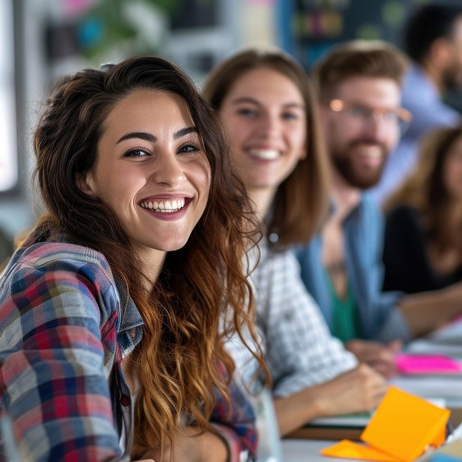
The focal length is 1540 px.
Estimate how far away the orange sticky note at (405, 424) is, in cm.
169.1
